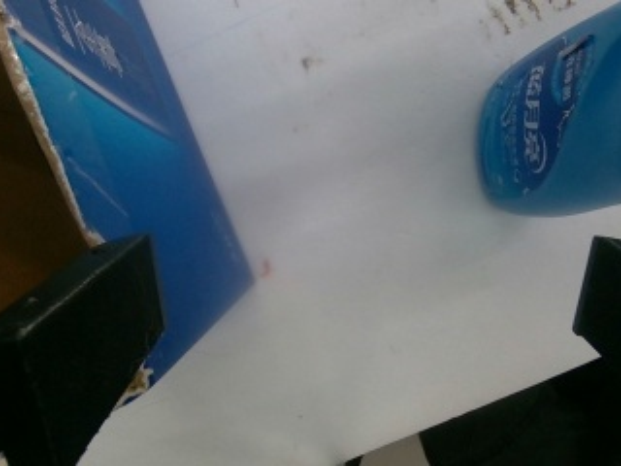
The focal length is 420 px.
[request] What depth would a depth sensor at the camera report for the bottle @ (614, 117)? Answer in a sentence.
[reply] The bottle @ (614, 117) lies at roughly 5.4 in from the camera.
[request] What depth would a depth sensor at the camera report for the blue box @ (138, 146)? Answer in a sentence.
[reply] The blue box @ (138, 146) lies at roughly 6.9 in from the camera.
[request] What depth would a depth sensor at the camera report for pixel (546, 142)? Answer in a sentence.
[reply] Pixel (546, 142) lies at roughly 7.2 in from the camera.
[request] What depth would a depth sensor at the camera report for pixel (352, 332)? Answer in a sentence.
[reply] Pixel (352, 332) lies at roughly 11.1 in from the camera.
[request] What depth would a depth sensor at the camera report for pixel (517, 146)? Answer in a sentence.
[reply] Pixel (517, 146) lies at roughly 8.3 in from the camera.
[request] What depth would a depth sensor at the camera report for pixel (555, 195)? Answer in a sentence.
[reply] Pixel (555, 195) lies at roughly 7.4 in from the camera.
